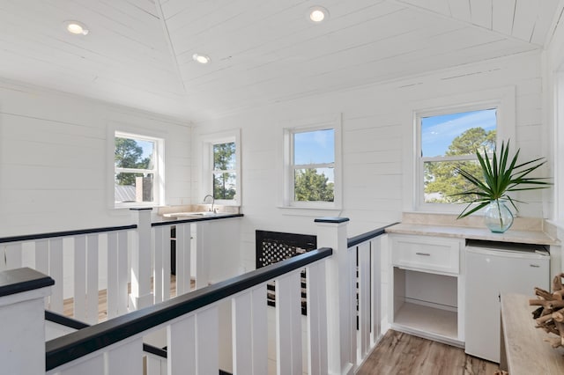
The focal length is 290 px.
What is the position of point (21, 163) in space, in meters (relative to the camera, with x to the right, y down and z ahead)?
(-2.78, -0.26, 3.15)

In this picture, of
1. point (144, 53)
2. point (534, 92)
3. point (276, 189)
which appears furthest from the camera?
point (276, 189)

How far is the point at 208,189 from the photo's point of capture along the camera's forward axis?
486 cm

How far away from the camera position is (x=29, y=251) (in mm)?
3162

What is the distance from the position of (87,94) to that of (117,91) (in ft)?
1.12

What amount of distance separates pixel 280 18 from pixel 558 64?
2.00 metres

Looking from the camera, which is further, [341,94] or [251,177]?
[251,177]

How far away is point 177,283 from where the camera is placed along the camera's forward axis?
10.2 ft

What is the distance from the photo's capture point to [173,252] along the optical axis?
444cm

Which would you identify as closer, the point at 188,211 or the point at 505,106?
the point at 505,106

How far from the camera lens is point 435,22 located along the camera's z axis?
2307mm

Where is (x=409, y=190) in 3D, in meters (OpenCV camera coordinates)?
(1.28, 0.03, 2.96)

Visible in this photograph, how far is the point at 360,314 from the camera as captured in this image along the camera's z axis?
2088mm

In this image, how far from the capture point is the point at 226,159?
15.4ft

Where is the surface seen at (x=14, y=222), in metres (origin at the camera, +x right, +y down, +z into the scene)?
(-2.80, 0.36, 3.09)

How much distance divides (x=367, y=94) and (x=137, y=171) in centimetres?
332

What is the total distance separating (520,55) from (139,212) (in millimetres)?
3637

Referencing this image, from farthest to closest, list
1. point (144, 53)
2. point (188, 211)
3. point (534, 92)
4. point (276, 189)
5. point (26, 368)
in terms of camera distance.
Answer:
point (188, 211)
point (276, 189)
point (144, 53)
point (534, 92)
point (26, 368)

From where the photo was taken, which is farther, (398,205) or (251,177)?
(251,177)

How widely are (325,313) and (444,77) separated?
2.48 metres

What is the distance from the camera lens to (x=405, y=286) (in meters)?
2.97

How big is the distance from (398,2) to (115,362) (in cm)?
265
